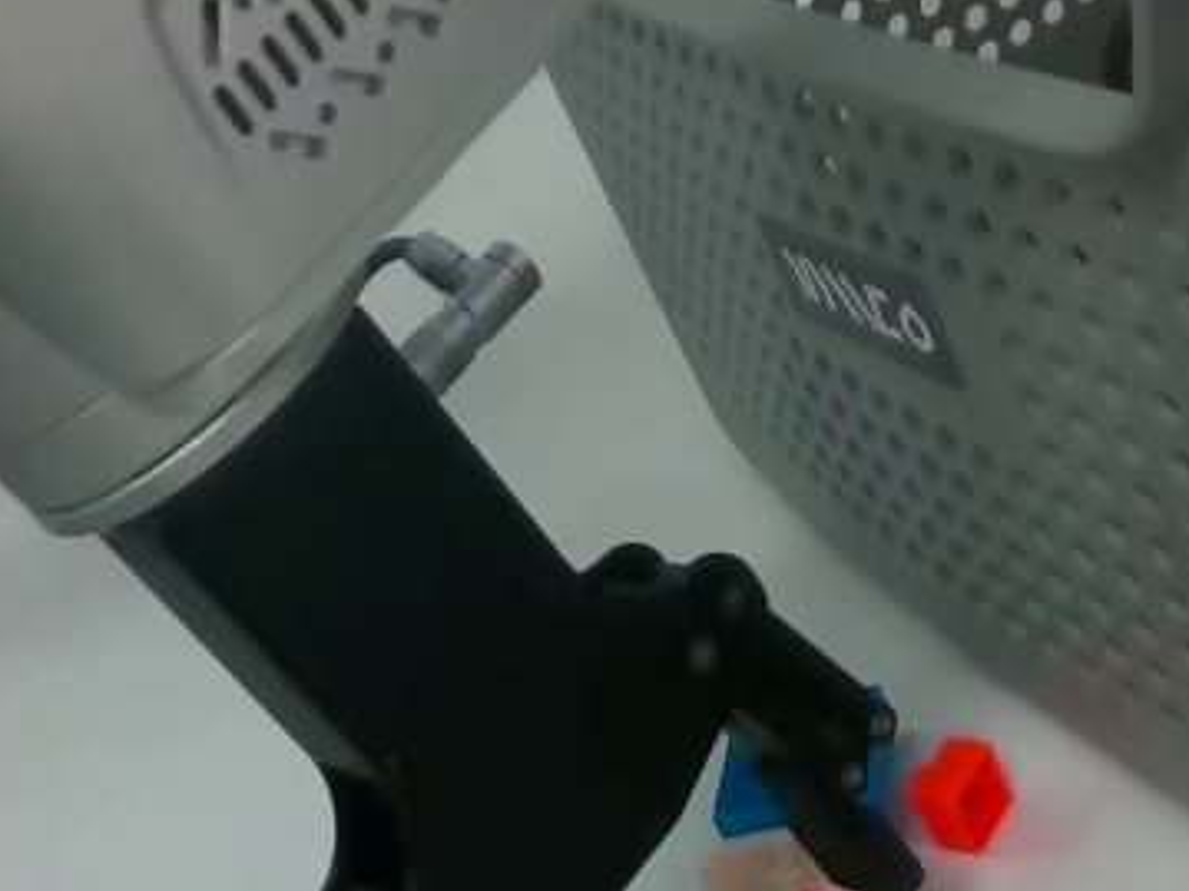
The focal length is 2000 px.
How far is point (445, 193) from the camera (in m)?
0.683
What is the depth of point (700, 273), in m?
0.410
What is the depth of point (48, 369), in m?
0.203
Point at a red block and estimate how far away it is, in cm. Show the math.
Pixel: (962, 796)
Endpoints: (928, 831), (999, 761)
Size in the image = √((999 - 928)² + (831 - 761)²) = 100 px
Real size ≈ 1.8 cm
Distance = focal length · real size / size in the image = 2000 · 1.8 / 100 = 36.0 cm
